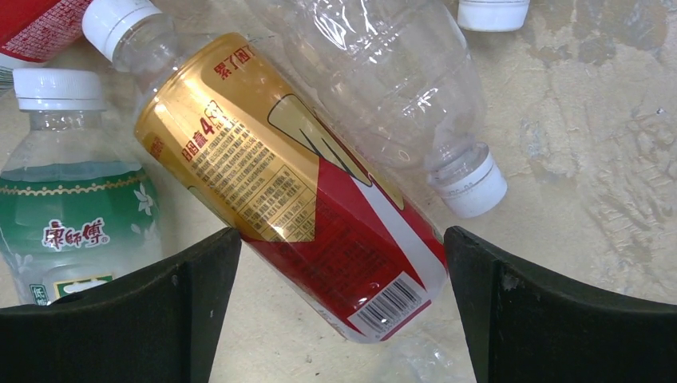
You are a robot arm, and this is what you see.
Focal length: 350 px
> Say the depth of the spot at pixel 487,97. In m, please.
0.186 m
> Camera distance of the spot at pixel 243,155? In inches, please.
5.0 in
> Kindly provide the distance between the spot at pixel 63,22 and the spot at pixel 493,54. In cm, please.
19.6 cm
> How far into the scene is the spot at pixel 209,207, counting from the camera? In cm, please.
14.3 cm
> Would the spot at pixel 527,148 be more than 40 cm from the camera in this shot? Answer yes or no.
no
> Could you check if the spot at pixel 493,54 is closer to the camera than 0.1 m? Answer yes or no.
no
